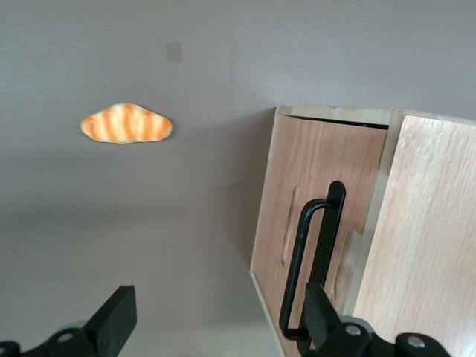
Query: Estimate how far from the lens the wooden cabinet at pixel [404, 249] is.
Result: Around 24.0 cm
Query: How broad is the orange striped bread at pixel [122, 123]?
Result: Around 6.0 cm
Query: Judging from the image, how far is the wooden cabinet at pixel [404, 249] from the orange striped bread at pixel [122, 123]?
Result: Around 41.0 cm
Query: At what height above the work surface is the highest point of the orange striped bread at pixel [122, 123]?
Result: Around 3.7 cm
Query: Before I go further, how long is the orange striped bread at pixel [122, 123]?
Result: Around 13.7 cm
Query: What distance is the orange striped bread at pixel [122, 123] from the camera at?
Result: Around 44.7 cm
